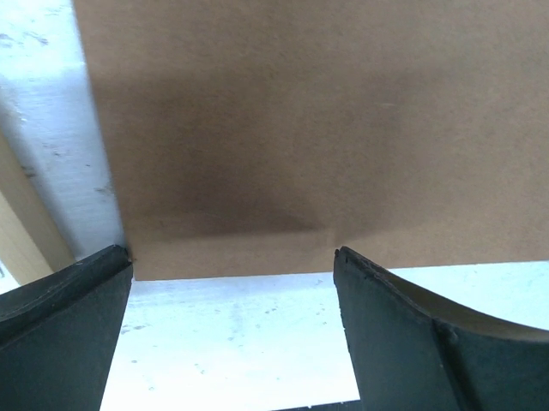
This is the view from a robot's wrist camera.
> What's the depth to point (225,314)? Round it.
Approx. 0.18 meters.
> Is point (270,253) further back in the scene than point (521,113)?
Yes.
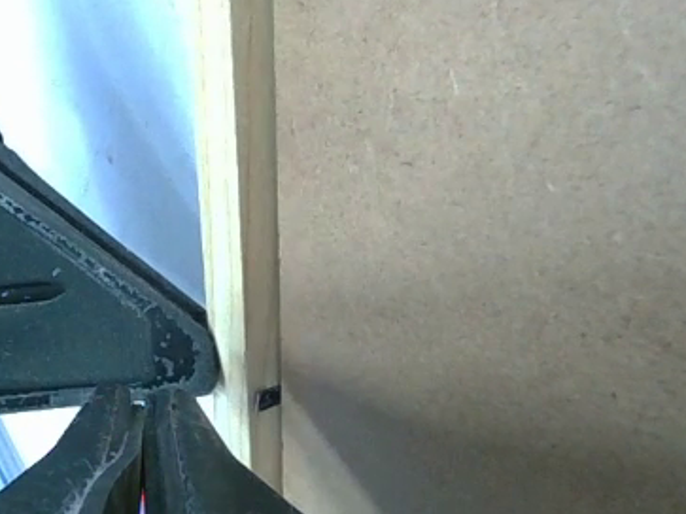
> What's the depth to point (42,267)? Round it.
Approx. 0.16 meters.
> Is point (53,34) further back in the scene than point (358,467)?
Yes.
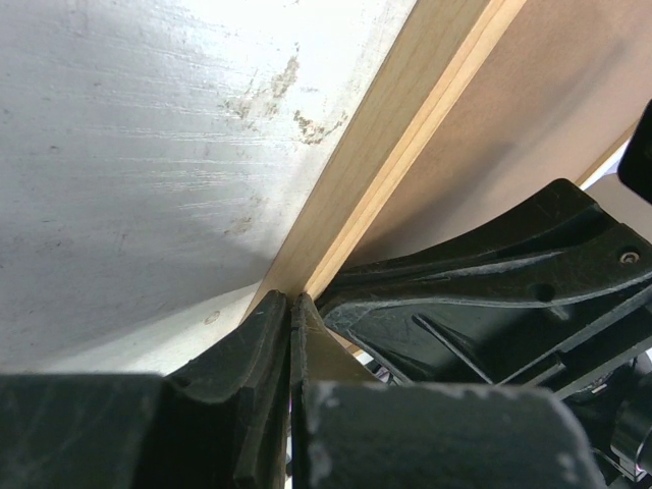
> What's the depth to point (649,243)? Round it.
Approx. 0.17 meters.
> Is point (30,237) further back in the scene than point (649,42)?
No.
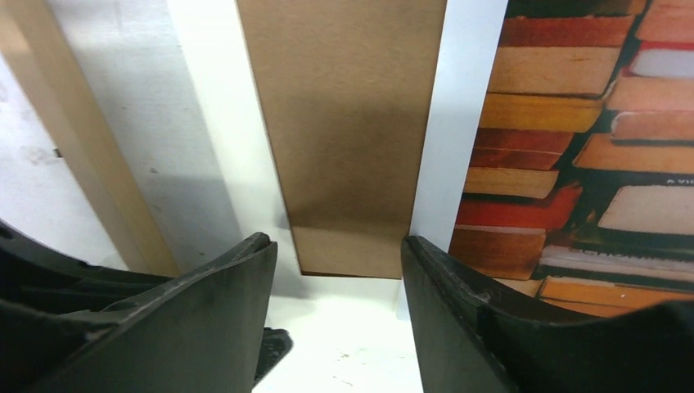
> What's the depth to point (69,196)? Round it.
Approx. 0.19 meters.
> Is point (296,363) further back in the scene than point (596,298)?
Yes.
